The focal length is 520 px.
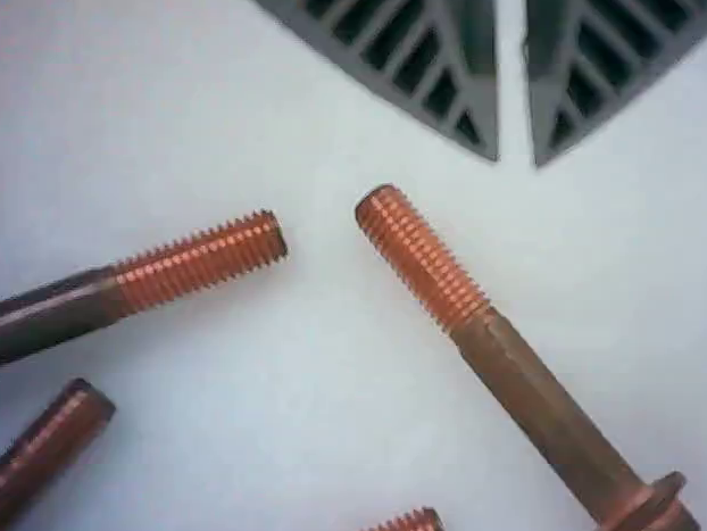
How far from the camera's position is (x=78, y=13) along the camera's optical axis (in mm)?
166

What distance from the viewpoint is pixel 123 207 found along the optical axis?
18.2 cm

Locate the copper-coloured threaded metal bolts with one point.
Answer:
(430,265)

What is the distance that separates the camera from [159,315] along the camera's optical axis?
0.190 m

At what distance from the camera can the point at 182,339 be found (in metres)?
0.194

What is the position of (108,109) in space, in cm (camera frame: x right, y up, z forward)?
(-8.3, 5.3, 17.4)

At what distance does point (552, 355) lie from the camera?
197mm

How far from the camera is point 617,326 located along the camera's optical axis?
0.195 metres

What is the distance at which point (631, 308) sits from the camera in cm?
19.3

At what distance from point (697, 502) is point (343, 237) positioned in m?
0.176

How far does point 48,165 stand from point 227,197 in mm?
63

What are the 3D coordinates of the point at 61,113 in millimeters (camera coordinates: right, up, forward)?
(-99, 52, 174)

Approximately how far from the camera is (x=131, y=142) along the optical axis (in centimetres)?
17.7

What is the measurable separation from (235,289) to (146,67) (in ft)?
0.267

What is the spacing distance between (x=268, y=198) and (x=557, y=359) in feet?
0.404
